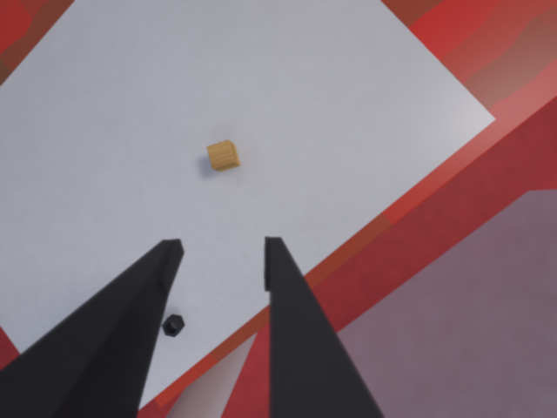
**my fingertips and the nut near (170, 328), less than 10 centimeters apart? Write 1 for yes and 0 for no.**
0

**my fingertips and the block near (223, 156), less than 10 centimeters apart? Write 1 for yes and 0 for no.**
0

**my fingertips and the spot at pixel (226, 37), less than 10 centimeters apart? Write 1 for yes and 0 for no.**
0

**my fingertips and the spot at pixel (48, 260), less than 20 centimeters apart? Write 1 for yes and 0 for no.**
0

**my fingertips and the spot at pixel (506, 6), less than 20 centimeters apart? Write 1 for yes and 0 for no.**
0

